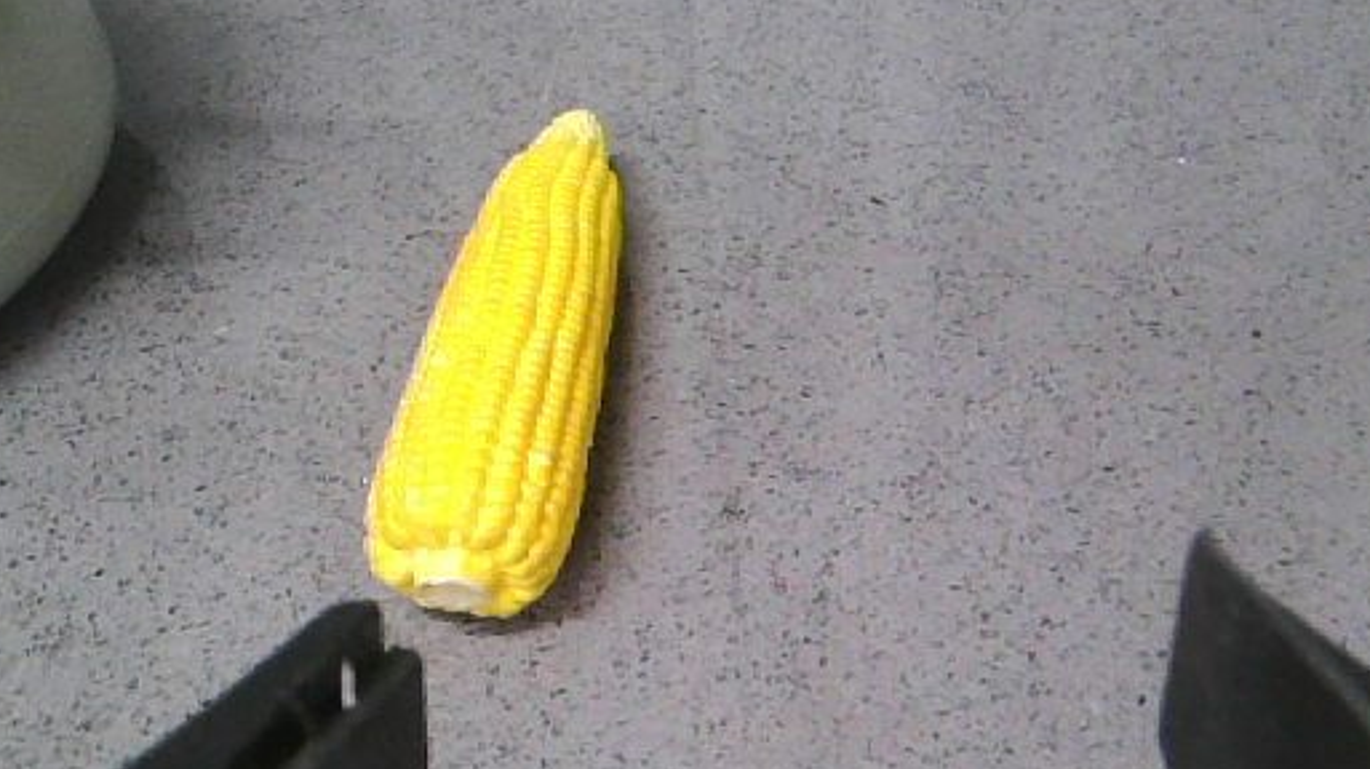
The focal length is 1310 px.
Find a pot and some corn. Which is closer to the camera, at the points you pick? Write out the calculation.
Pot: at (12, 57), depth ≈ 37.1 cm
Corn: at (482, 471), depth ≈ 31.4 cm
Compare the depths: 31.4 < 37.1
Closer: corn
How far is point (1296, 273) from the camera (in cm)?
42.0
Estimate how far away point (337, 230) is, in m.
0.442
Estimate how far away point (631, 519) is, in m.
0.359
